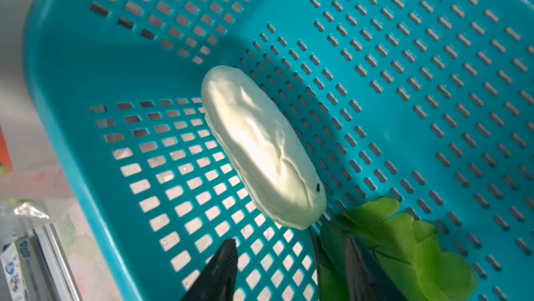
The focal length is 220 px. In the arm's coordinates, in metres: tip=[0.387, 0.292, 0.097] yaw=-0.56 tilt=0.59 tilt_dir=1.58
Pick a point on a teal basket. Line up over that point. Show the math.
Teal basket: pixel (408, 36)
Going straight down, the gripper lands at: (308, 213)
Error right in the picture ≈ 0.063 m
Error up in the picture ≈ 0.108 m
Picture right, in the arm's axes = (cos(yaw), sin(yaw)) = (cos(-0.56), sin(-0.56)) = (0.847, -0.531)
Picture up, in the arm's axes = (-sin(yaw), cos(yaw)) = (0.531, 0.847)
Move = error right × picture right + error up × picture up = 0.063 × (0.847, -0.531) + 0.108 × (0.531, 0.847) = (0.111, 0.058) m
New position = tip + move = (0.387, 0.292) + (0.111, 0.058) = (0.498, 0.350) m
Distance to move = √(0.111² + 0.058²) = 0.125 m
Already lined up (within 0.02 m)? 0.125 ≥ 0.02, so no
